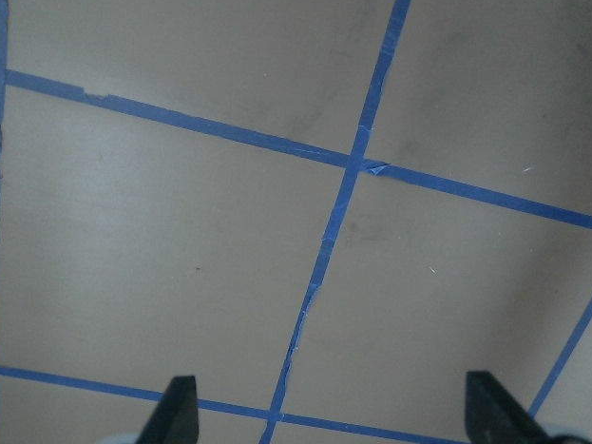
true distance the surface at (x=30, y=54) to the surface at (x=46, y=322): 7.9 inches
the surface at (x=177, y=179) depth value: 12.4 inches
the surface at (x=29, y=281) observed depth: 13.2 inches
